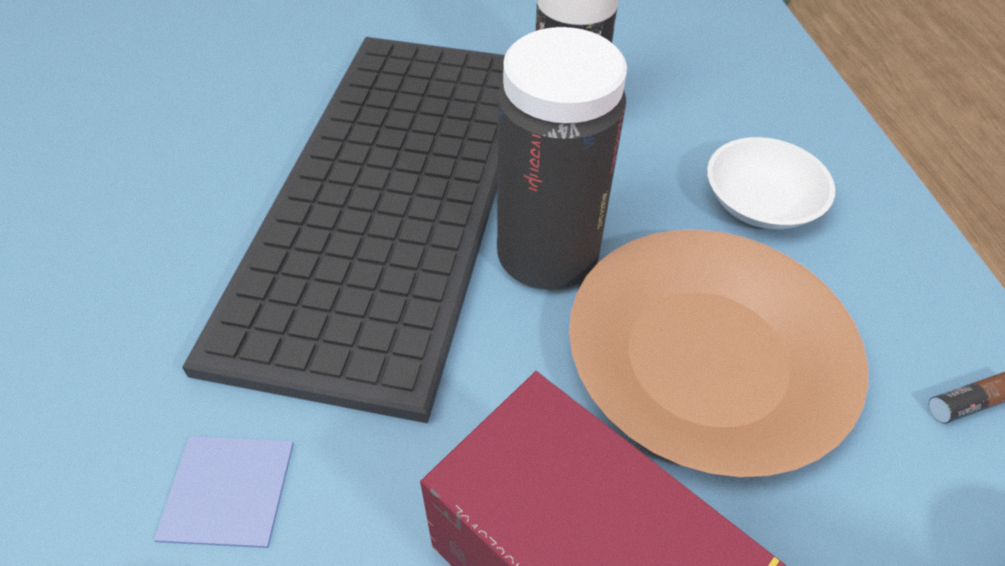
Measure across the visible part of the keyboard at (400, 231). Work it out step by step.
Real size ≈ 13.1 cm
Edges: (277, 195), (477, 254)
Size in the image = √((477 - 277)² + (254 - 195)²) = 209 px
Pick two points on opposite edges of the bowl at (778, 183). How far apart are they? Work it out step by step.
Real size ≈ 7.4 cm
Edges: (710, 183), (833, 183)
Size in the image = 833 - 710 = 123 px
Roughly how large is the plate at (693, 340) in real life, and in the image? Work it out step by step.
Real size ≈ 15.1 cm
Edges: (581, 284), (856, 421)
Size in the image = √((856 - 581)² + (421 - 284)²) = 307 px
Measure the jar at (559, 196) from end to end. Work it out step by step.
Real size ≈ 14.2 cm
Edges: (558, 289), (563, 27)
Size in the image = √((563 - 558)² + (289 - 27)²) = 262 px
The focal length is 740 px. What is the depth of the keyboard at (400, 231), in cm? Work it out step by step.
Distance from the camera = focal length × real size / size in the image = 740 × 13.1 / 209 = 46.4 cm
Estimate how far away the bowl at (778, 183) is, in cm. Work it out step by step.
Distance from the camera = focal length × real size / size in the image = 740 × 7.4 / 123 = 44.5 cm
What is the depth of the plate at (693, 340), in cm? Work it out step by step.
Distance from the camera = focal length × real size / size in the image = 740 × 15.1 / 307 = 36.4 cm
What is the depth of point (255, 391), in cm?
38.4
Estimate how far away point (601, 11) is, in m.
0.430
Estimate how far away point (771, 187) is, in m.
0.476
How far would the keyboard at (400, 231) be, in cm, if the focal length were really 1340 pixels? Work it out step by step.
Distance from the camera = focal length × real size / size in the image = 1340 × 13.1 / 209 = 84.0 cm
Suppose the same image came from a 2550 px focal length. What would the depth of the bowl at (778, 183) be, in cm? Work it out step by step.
Distance from the camera = focal length × real size / size in the image = 2550 × 7.4 / 123 = 153.4 cm
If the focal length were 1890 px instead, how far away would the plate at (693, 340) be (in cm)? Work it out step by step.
Distance from the camera = focal length × real size / size in the image = 1890 × 15.1 / 307 = 93.0 cm
